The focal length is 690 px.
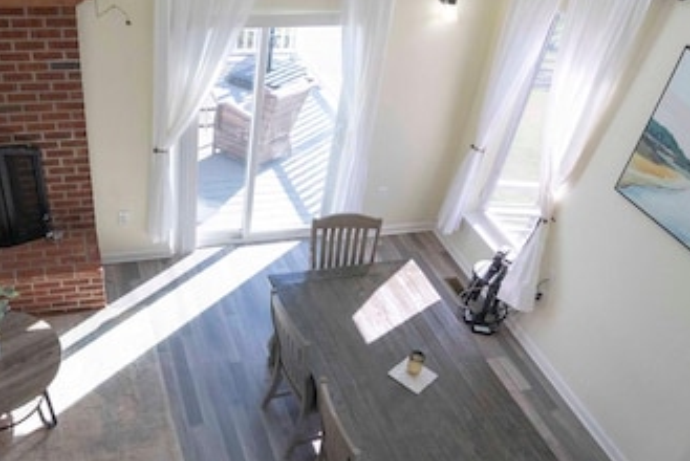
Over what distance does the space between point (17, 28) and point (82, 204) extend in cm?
128

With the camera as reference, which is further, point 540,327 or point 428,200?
point 428,200

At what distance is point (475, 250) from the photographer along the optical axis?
19.0 ft

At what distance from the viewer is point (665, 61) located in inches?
162

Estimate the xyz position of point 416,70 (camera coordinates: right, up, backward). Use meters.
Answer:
(0.50, 1.16, -5.39)

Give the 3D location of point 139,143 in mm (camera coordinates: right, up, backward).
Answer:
(-1452, 609, -4815)

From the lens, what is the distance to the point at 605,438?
4.58m

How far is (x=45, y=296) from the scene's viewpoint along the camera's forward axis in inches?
181

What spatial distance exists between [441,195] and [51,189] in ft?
10.6

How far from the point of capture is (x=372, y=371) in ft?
12.1

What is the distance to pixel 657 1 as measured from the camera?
13.6ft

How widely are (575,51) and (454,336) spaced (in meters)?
1.89

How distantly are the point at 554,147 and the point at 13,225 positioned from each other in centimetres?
371

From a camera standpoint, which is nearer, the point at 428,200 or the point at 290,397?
the point at 290,397

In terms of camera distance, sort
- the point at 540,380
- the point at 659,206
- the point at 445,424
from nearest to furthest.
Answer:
the point at 445,424 < the point at 659,206 < the point at 540,380

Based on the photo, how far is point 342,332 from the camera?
388cm

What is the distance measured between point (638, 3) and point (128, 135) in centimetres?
317

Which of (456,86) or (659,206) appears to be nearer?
(659,206)

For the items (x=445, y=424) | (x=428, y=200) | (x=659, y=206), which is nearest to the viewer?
(x=445, y=424)

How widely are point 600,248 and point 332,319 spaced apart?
5.90 feet

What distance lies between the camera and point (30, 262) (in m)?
4.57

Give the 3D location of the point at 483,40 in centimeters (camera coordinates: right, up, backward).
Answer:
(99, 137, -547)

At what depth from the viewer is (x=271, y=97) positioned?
17.8ft
